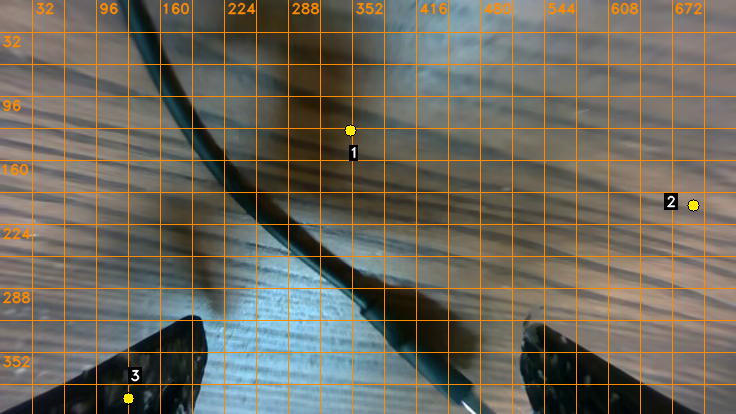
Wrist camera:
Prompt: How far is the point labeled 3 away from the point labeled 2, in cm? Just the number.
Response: 15.2

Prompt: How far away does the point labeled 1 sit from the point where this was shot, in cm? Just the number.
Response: 9.3

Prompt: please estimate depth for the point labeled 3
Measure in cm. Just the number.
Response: 6.6

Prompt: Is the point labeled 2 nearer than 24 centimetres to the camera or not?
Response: Yep

